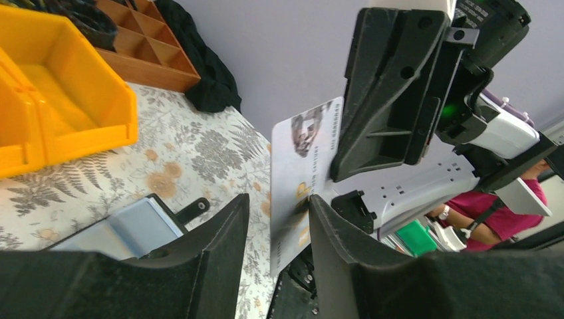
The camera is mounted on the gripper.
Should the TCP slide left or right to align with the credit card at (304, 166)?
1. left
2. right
2

